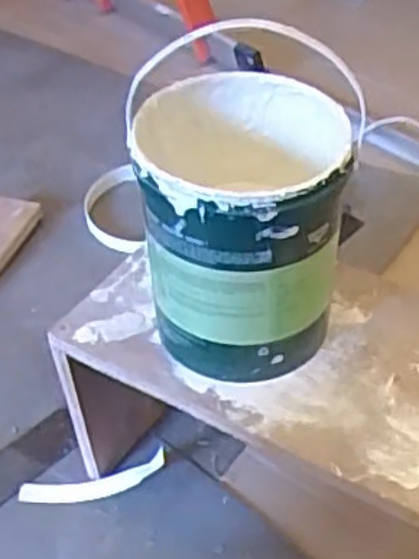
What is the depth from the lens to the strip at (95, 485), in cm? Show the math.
Opposite edges: (19, 501), (166, 459)
True size parallel to the image plane ≈ 17.1 cm
Apparent size = √((166 − 19)² + (501 − 459)²) = 153 px
Focal length ≈ 830 px
Distance from the camera = focal length × true size ÷ apparent size = 830 × 17.1 ÷ 153 = 92.8 cm
